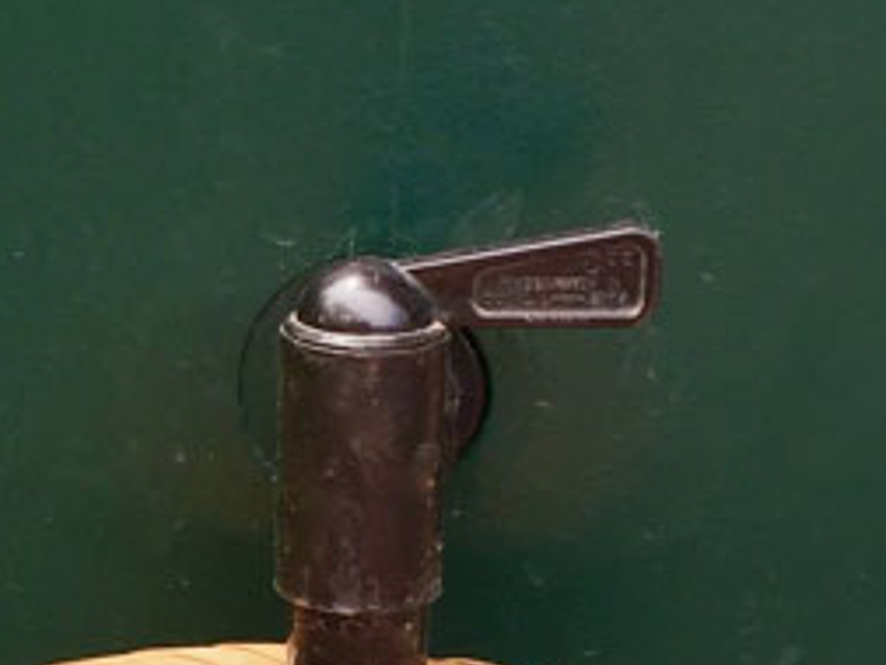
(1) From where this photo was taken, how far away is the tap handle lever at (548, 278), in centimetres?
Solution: Approximately 81.6 centimetres
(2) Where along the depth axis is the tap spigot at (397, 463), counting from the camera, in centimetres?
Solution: Approximately 81.8 centimetres
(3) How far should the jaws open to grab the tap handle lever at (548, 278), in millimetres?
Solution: Approximately 16 millimetres
